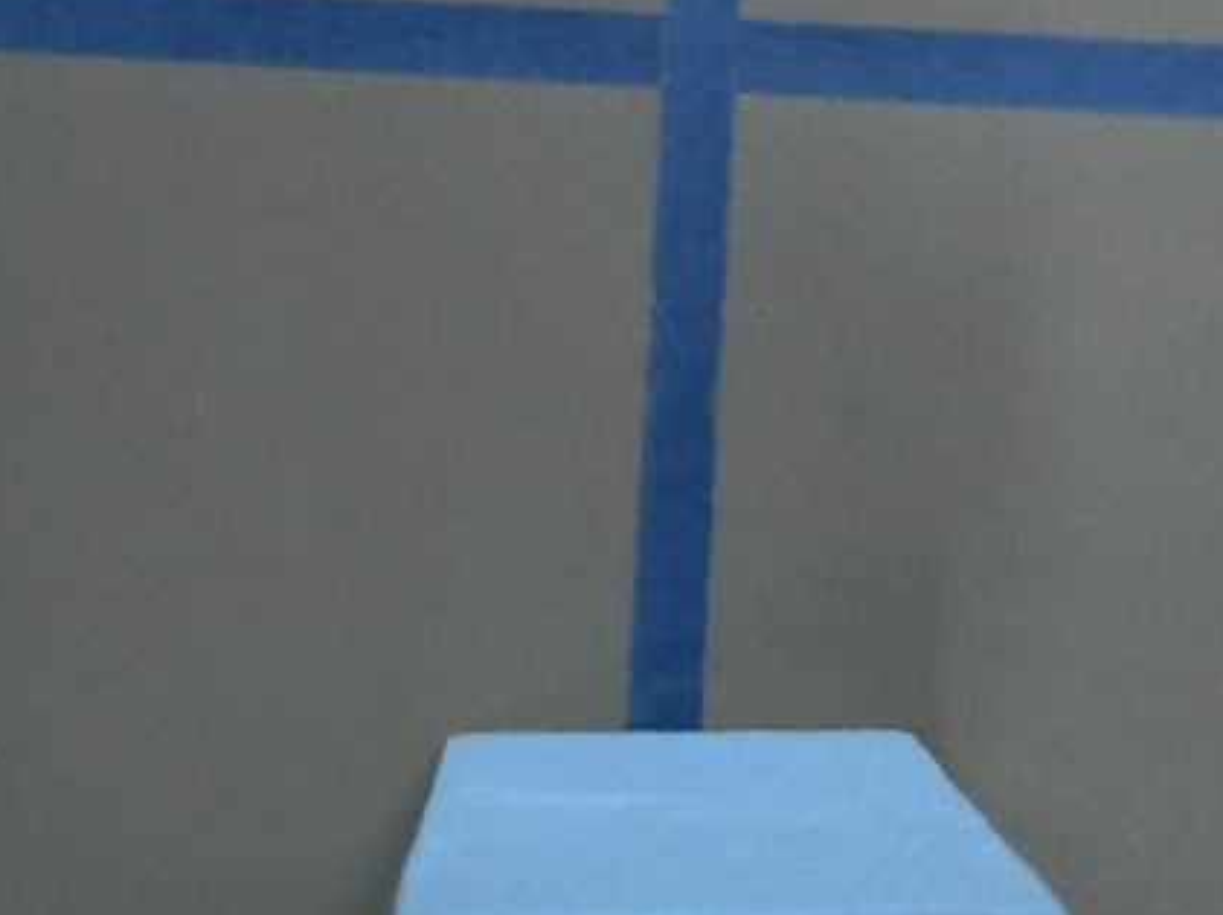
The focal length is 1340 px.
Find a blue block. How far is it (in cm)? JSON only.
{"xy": [750, 864], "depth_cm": 12.8}
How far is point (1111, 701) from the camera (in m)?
0.17
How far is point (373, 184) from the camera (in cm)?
17.7
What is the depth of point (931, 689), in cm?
17.4
